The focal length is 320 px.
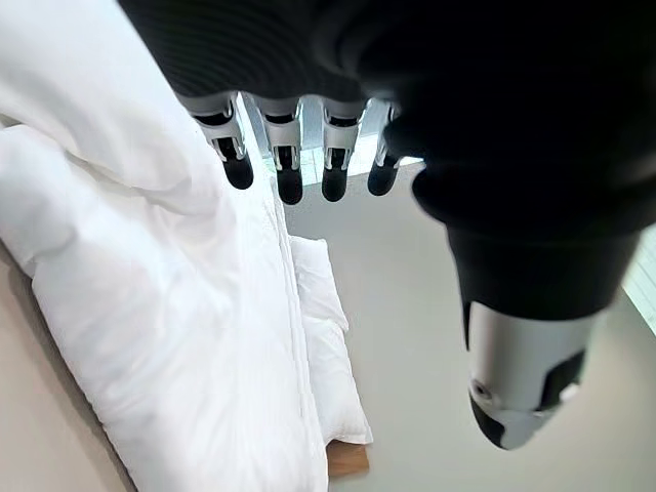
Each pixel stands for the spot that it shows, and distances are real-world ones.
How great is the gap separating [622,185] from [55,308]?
1.057 ft

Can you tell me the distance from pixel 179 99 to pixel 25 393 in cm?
26.3

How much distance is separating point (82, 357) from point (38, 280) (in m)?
0.066

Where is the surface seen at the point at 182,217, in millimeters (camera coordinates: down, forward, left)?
(-53, 368, 174)

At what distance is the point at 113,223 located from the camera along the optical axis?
276mm

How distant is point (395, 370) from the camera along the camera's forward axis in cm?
115.3

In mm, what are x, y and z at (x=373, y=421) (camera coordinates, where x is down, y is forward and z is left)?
(534, 1089, -130)

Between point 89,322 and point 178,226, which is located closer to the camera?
point 89,322

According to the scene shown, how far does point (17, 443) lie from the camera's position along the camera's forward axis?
0.222 meters

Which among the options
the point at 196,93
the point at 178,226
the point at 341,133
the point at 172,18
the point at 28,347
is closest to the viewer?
the point at 172,18

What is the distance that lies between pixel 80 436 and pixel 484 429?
315 millimetres

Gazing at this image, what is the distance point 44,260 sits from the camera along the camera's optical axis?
0.237m

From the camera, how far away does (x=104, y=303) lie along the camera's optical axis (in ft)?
0.853

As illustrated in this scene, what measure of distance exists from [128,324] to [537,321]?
304mm

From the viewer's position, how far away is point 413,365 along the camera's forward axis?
116.2 centimetres

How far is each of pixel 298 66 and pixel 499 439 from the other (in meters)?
0.126

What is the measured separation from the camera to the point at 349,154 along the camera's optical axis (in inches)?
6.56

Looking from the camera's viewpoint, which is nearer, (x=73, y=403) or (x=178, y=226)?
(x=73, y=403)

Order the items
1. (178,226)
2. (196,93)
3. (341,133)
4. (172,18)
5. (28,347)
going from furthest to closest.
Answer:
(178,226), (28,347), (341,133), (196,93), (172,18)

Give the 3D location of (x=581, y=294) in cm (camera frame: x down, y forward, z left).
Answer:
(0.6, 6.7, -5.1)

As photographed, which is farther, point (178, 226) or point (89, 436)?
point (178, 226)

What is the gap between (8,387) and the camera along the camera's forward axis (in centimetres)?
21.8

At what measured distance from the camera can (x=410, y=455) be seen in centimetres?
105.7
